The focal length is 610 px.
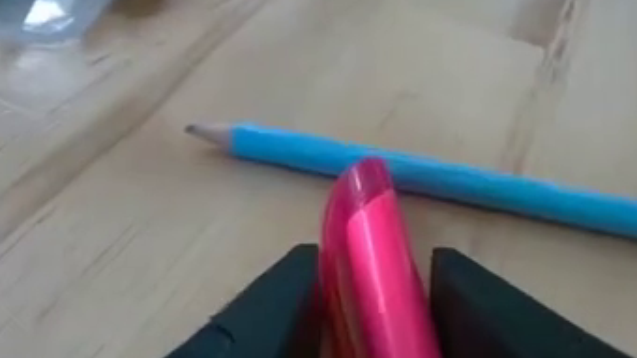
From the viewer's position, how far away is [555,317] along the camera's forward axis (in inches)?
3.02

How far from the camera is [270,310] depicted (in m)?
0.079

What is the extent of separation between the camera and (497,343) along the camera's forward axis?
72 mm

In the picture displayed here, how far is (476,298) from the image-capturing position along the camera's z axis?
0.083 m

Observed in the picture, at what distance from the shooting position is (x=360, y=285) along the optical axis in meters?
0.108

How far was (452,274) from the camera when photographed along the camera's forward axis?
0.302 feet
